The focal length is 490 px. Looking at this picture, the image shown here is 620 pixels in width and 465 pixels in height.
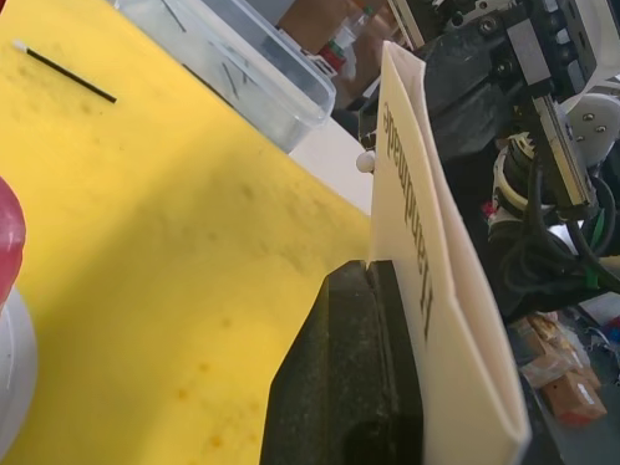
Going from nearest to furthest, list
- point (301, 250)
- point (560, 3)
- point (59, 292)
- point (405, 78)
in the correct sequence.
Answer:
point (405, 78)
point (560, 3)
point (59, 292)
point (301, 250)

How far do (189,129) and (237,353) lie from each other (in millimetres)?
183

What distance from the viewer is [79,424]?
175 mm

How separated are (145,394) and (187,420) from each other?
0.80 inches

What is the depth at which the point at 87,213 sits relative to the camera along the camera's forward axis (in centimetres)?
24.4

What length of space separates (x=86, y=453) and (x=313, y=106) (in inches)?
14.52

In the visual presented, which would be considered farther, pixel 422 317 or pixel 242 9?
pixel 242 9

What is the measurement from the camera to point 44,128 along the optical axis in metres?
0.264

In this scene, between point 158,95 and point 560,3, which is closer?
point 560,3

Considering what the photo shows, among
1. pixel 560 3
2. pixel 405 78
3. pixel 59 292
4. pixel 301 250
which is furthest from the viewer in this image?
pixel 301 250

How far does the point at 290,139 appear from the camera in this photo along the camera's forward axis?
1.466ft

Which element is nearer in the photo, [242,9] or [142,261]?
[142,261]

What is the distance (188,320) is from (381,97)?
0.176 meters

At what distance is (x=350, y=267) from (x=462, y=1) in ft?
0.438

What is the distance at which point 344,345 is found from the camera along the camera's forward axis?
64mm

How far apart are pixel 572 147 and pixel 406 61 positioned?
0.099 meters

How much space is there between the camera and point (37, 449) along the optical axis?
0.163m

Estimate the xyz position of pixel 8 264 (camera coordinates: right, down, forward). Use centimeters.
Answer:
(-7.6, 0.8, 12.8)

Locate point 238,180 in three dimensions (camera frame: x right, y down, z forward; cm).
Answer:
(-5.1, -3.7, 35.8)

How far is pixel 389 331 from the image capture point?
0.216ft

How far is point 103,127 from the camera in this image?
0.297m

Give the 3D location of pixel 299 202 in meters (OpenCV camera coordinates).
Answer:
(-0.008, -0.024, 0.399)

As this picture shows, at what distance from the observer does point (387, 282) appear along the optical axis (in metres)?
0.074
